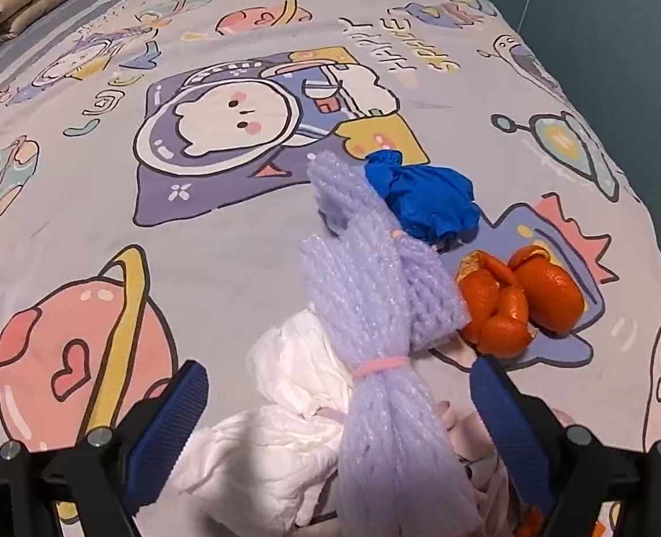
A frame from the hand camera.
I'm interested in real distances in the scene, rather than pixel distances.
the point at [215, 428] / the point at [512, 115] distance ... 0.406 metres
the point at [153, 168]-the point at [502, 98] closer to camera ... The point at [153, 168]
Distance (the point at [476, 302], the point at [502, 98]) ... 0.310 metres
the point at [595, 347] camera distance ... 0.196 metres
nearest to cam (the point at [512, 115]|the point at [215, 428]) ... The point at [215, 428]
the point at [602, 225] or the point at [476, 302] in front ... The point at [476, 302]
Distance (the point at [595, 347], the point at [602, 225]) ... 0.132 metres
